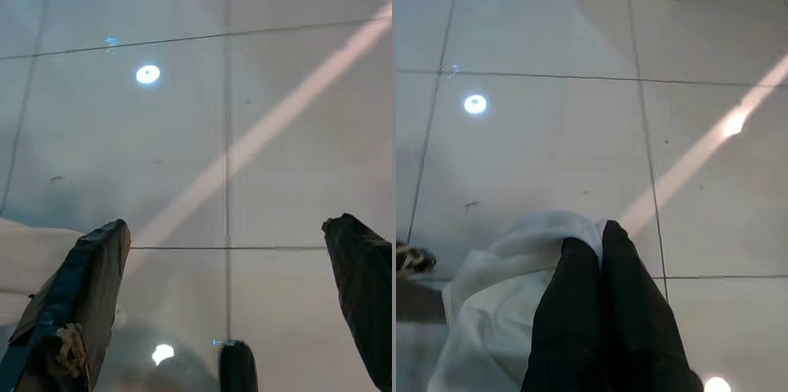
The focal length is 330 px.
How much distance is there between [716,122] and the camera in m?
0.917

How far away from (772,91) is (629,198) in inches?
21.97

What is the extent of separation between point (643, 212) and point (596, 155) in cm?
17.9

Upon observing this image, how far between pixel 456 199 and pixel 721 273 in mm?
620

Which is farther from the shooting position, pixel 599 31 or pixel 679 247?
pixel 599 31

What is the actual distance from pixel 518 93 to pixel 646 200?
0.427 metres

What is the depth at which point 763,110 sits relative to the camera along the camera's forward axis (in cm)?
95.3

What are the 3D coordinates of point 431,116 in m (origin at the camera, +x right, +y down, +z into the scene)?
(-0.397, -0.197, 0.791)

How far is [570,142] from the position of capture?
828mm

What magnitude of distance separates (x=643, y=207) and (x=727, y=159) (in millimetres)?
275

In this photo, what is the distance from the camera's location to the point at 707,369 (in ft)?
2.203

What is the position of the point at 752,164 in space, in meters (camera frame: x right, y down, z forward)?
(0.416, -0.082, 0.889)

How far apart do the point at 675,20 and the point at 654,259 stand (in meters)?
0.745

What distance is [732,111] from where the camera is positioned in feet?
3.071

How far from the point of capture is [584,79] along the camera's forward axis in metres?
0.896

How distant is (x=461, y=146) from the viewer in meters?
0.777

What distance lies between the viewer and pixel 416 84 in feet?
2.669

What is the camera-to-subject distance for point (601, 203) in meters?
0.784

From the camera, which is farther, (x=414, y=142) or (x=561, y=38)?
(x=561, y=38)

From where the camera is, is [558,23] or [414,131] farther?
[558,23]

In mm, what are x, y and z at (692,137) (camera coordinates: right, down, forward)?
(263, -154, 888)
